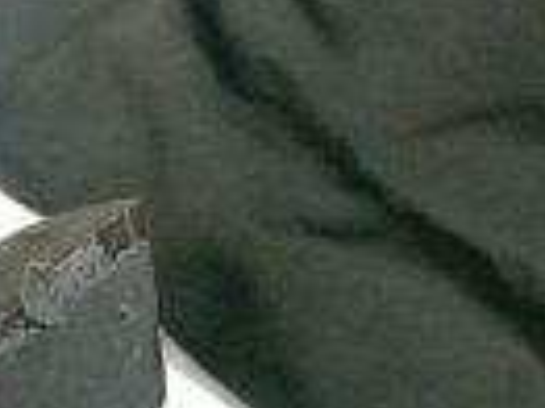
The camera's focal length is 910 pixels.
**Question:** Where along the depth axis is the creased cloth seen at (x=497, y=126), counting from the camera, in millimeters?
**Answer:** The creased cloth seen at (x=497, y=126) sits about 205 millimeters away.

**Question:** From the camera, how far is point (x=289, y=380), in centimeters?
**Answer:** About 17.2 centimeters from the camera.

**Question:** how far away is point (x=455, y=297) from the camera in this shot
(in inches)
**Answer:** I'd say 7.2 inches.

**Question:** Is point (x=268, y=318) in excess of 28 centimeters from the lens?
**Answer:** nope

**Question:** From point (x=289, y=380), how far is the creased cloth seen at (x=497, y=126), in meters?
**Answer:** Around 0.078 meters.

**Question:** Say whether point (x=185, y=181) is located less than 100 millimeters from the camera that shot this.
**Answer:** nope

